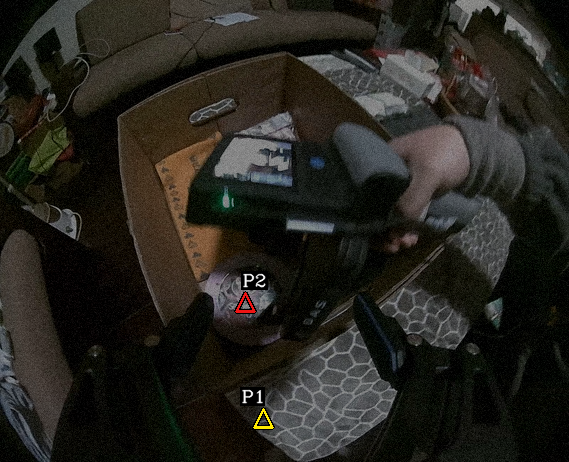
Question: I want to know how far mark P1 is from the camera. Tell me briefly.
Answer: Its depth is about 226 mm.

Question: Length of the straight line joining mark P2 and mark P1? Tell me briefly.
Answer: approx 177 mm

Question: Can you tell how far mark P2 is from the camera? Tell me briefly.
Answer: Estimated at 232 mm.

